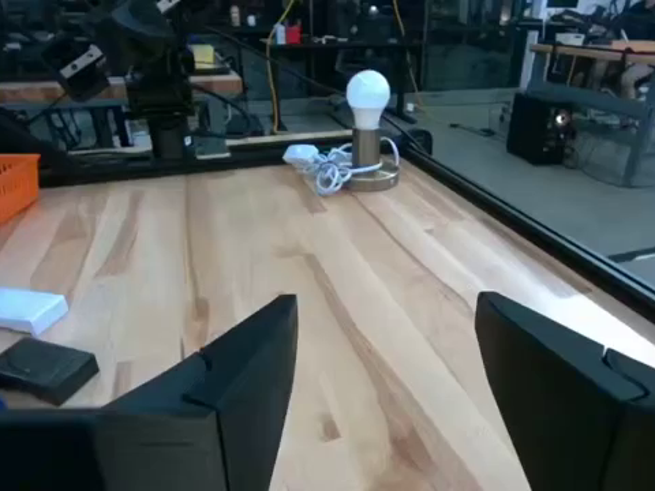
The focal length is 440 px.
Which is nearer in depth, point (412, 340) or point (358, 231)? Answer: point (412, 340)
Which is nearer in depth, point (549, 378) or point (594, 147)? Answer: point (549, 378)
Which is nearer in depth, point (408, 44) or point (167, 134)? Answer: point (167, 134)
Checking: how far is point (541, 83) from my camera right now? Answer: 3435 mm
Point (412, 340) to point (358, 231), how far? Answer: 193 mm
